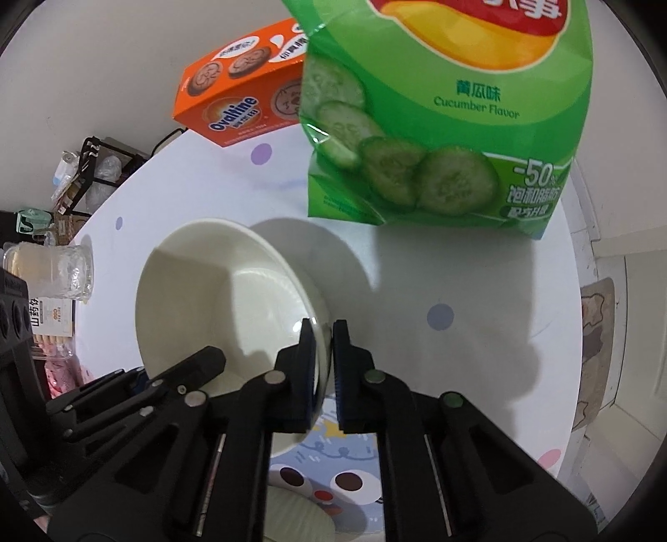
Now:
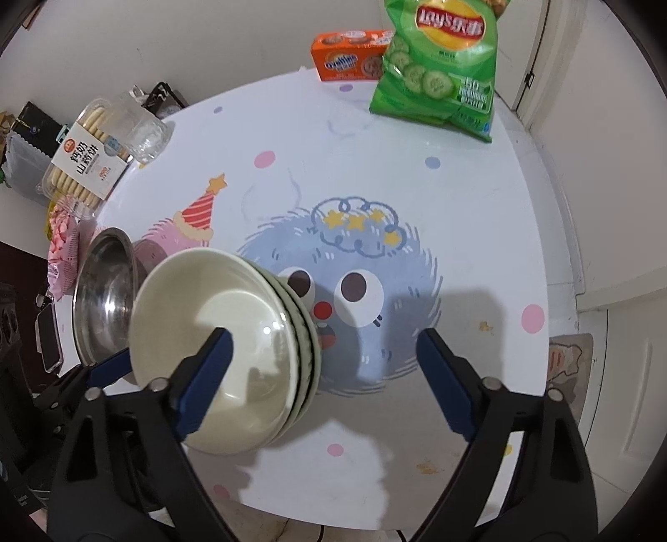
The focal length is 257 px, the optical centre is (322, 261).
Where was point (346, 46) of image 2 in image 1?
[229, 87]
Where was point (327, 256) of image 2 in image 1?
[311, 458]
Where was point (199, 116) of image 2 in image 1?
[106, 232]
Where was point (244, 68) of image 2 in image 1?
[166, 89]
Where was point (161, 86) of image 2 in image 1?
[88, 142]
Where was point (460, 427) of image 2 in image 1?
on the gripper
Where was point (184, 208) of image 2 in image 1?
hidden
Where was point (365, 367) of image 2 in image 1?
[375, 522]
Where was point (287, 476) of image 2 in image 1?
out of view
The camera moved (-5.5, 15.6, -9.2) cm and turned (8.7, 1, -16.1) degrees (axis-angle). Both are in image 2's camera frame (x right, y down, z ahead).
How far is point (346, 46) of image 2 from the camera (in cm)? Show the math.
Match in image 1: (229, 87)
Lens distortion: too large to triangulate
Depth ≈ 21.2 cm
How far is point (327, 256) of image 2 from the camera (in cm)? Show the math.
Match in image 1: (311, 458)
Lens distortion: too large to triangulate
Depth ≈ 21.2 cm
